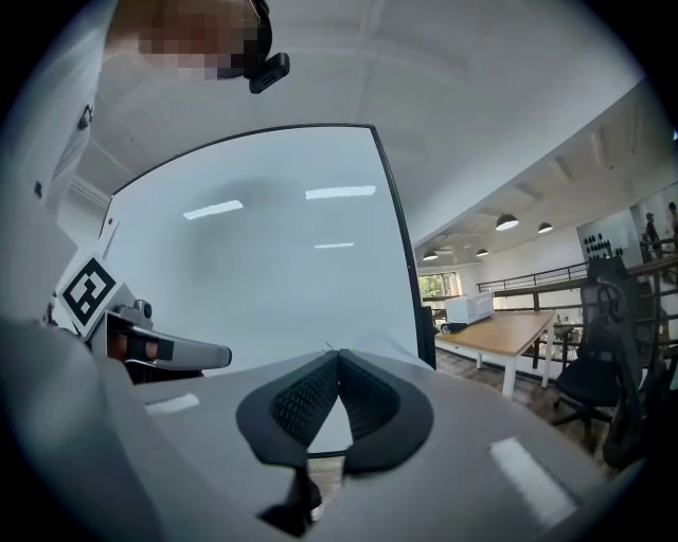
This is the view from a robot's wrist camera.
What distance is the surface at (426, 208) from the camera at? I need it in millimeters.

2569 millimeters.

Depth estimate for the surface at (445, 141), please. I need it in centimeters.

168.0 centimeters.

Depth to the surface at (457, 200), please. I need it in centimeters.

189.1 centimeters.

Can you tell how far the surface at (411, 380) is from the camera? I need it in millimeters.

67 millimeters.

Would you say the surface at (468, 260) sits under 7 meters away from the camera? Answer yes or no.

Yes.

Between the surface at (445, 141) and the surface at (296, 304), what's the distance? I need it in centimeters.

283.7 centimeters.

